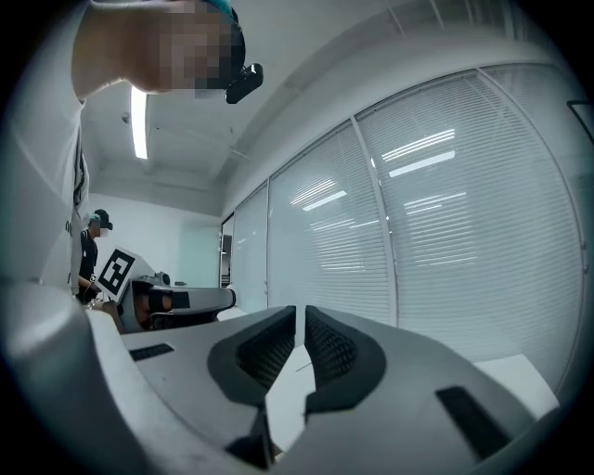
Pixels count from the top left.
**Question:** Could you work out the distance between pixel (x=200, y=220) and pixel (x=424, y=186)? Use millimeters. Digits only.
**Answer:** 3544

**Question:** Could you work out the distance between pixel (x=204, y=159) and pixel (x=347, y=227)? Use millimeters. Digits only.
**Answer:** 3201

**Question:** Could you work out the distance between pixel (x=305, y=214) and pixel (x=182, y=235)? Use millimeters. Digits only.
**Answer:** 2792

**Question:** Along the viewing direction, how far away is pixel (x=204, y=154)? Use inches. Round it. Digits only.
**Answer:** 91

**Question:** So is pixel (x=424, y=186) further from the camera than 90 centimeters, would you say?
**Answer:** No.

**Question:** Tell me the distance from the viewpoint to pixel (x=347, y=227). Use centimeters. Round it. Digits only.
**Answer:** 83

